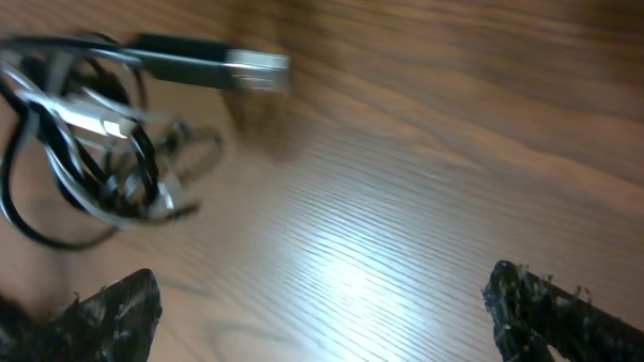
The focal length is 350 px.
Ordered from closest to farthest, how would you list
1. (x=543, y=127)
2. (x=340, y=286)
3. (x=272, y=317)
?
(x=543, y=127) < (x=340, y=286) < (x=272, y=317)

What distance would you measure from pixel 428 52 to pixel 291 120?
0.345ft

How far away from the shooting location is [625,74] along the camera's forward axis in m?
0.177

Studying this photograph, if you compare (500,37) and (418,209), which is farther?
(418,209)

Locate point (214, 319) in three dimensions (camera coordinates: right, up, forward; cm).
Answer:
(-9.9, -12.8, 31.9)

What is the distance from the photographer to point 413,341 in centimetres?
24.1

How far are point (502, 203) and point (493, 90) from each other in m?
0.067

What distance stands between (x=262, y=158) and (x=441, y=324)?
17.5 cm

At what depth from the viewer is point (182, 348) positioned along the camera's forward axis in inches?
13.50

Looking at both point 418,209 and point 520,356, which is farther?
point 418,209

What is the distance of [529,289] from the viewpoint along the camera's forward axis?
0.270 feet

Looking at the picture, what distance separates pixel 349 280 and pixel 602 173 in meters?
0.166

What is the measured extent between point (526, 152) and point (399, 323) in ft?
0.457

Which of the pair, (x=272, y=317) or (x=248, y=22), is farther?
(x=272, y=317)

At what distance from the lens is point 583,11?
180 millimetres

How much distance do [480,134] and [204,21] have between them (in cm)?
23.0

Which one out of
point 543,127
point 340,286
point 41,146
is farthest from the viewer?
point 41,146

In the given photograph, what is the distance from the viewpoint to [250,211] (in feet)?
0.938

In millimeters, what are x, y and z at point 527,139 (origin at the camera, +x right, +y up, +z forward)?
(117, 24, 198)

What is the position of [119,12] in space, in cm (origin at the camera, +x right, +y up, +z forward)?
(-19.3, 16.1, 32.2)

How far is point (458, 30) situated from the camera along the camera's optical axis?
20.6 cm

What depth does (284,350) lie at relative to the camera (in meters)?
0.290

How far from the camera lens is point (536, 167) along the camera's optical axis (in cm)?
19.8
